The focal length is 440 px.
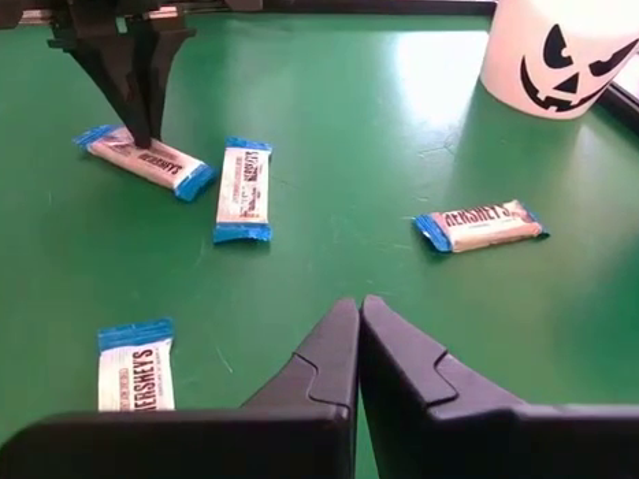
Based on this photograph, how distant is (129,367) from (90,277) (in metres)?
0.06

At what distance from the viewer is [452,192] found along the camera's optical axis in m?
0.32

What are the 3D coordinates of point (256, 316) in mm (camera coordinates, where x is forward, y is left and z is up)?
(231, 33, -40)

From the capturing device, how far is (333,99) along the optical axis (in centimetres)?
38.7

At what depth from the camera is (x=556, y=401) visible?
0.22 metres

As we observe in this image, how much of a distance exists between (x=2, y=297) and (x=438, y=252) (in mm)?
241

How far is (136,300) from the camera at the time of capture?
0.23 meters

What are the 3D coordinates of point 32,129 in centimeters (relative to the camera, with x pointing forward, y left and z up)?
(30.7, 20.1, 7.7)

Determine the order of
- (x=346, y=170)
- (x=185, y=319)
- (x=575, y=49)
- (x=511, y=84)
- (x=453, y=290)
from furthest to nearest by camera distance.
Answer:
(x=511, y=84), (x=575, y=49), (x=346, y=170), (x=453, y=290), (x=185, y=319)

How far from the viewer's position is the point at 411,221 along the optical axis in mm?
295

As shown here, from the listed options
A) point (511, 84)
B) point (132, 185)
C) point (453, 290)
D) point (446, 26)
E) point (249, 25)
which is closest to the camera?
point (453, 290)

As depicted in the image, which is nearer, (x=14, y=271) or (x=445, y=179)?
(x=14, y=271)

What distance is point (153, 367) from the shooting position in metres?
0.20

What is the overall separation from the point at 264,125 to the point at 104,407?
0.763ft

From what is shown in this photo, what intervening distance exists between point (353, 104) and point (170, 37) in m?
0.17

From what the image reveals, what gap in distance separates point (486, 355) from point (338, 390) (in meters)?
0.20

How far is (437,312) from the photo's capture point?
0.813 feet

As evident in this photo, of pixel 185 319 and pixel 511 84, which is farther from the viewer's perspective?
pixel 511 84

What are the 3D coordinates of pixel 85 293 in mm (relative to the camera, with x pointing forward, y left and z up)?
(226, 120, -28)

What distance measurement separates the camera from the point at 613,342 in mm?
251

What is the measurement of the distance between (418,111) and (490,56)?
0.329 feet

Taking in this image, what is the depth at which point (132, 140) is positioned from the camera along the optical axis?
0.30 meters
